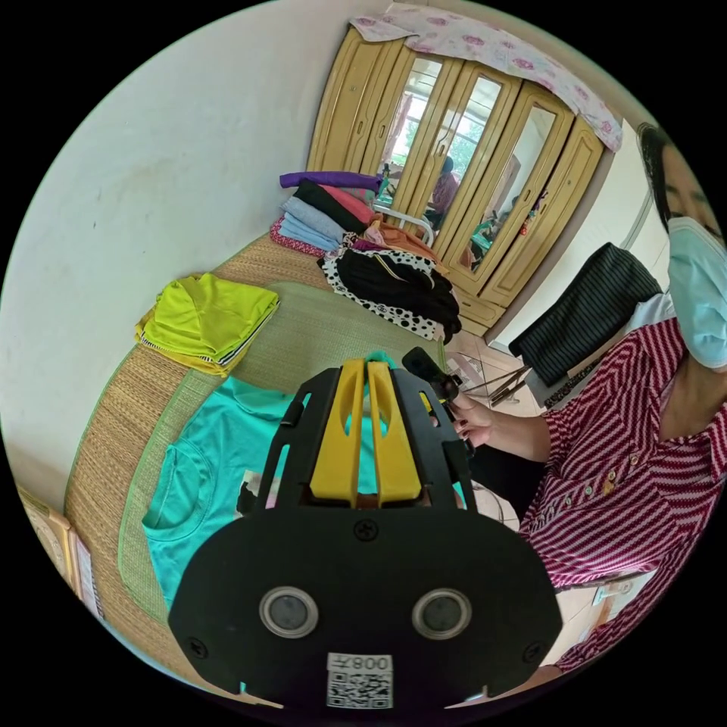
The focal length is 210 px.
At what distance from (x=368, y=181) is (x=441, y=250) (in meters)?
0.698

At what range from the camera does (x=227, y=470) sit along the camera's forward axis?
1.084 feet

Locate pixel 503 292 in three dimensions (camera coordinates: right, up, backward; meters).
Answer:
(1.037, 0.592, -1.354)

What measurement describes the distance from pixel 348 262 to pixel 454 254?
2.954 feet

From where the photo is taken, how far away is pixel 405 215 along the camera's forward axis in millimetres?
1010

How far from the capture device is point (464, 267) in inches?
50.66

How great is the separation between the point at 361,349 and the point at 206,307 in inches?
17.97

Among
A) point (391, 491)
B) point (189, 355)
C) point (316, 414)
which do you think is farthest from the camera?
point (189, 355)

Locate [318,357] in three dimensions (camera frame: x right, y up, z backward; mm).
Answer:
(-129, 37, -557)

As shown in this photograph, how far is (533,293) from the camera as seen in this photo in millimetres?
1215

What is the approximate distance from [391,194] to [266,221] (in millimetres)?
740

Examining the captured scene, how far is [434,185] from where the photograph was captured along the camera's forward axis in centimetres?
91.9

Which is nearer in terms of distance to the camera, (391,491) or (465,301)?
(391,491)

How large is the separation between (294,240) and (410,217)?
0.668 m

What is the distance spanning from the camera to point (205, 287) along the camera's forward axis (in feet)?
1.704

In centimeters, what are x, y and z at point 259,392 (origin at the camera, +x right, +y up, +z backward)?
(-24.4, -4.9, -44.7)

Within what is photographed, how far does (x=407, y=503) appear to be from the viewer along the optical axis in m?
0.061

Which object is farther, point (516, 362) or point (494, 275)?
point (516, 362)

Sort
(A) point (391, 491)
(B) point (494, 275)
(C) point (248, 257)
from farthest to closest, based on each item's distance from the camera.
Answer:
(B) point (494, 275)
(C) point (248, 257)
(A) point (391, 491)

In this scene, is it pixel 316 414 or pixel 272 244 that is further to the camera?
pixel 272 244

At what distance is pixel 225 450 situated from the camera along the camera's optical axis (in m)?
0.351

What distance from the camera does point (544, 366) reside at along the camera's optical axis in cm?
80.6

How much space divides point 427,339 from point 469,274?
0.959 m
